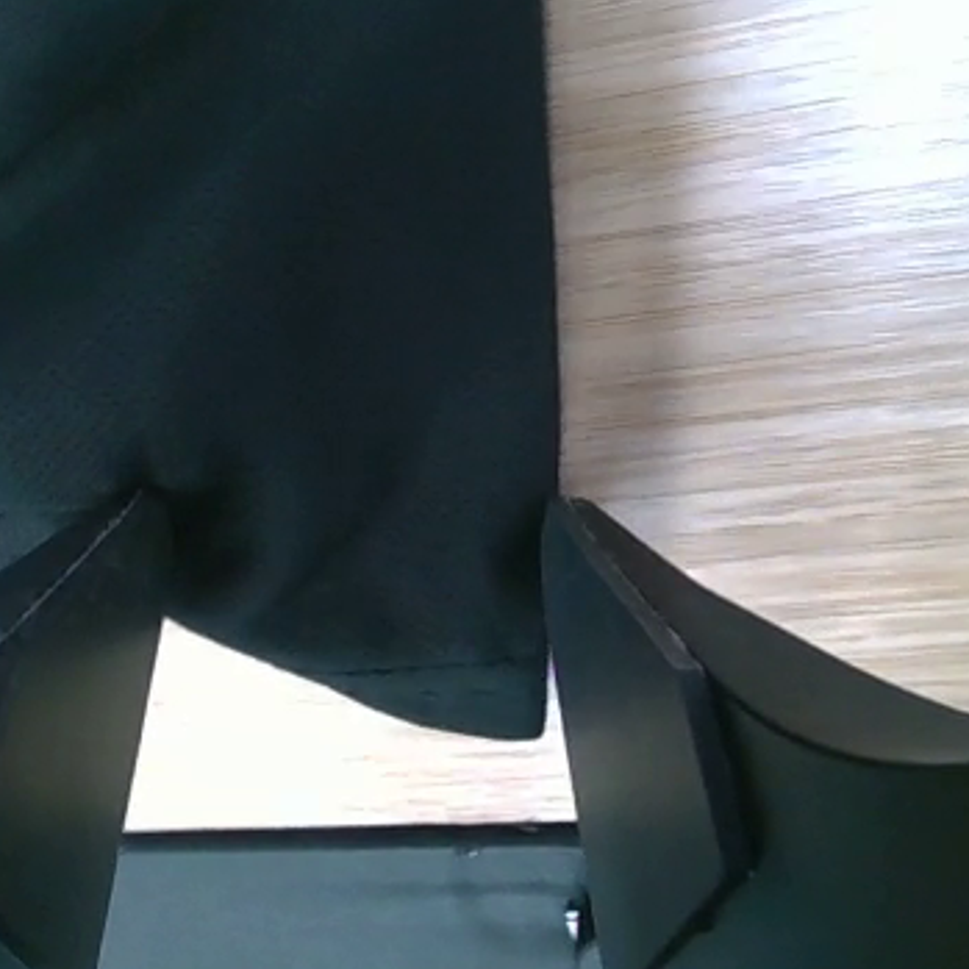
Relative to the end effector, the black cloth at (9,126) falls on the left.
The gripper's remaining advance to be level with the black cloth at (9,126) is 1 inch.
